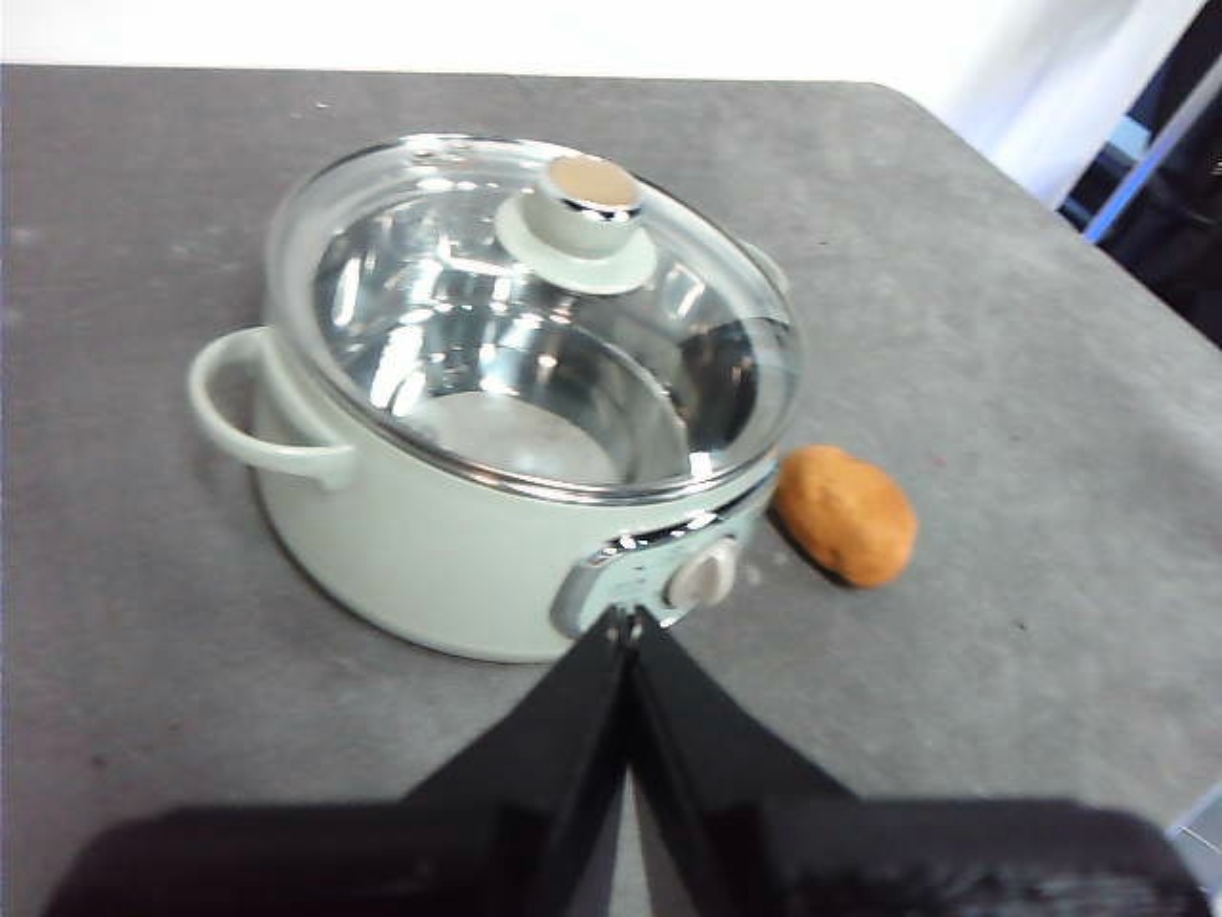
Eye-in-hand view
The lid at 426,258, length end to end in cm? 23.5 centimetres.
How broad is the pot at 524,367 in cm? 22.5 centimetres.
Tell me the distance between the lid at 426,258 and the orange-brown rounded potato at 837,501. Report lengths in cm. 25.9 centimetres.
Give the depth of the orange-brown rounded potato at 837,501 relative to the camera. Report lengths in cm. 49.3 centimetres.
Range to the lid at 426,258 in cm? 43.7 centimetres.
